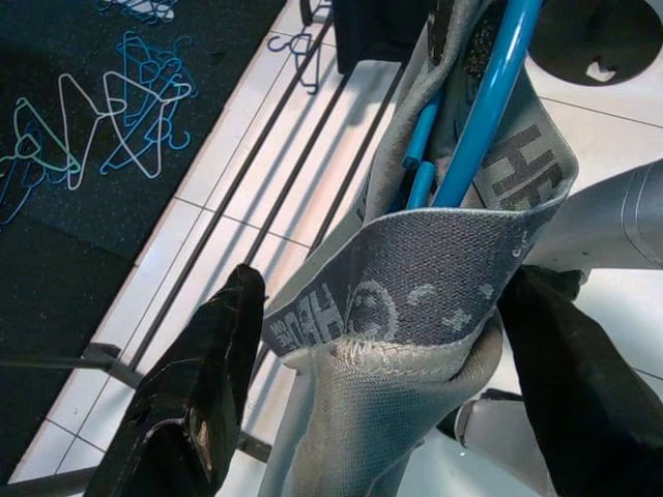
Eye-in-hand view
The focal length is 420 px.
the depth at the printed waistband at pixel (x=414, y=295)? 7.1 cm.
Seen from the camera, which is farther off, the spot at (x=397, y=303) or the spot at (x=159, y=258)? The spot at (x=159, y=258).
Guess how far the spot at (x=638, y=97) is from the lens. 101.0 cm.
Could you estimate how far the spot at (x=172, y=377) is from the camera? 6.8 cm.
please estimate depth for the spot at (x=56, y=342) 90.2 cm.
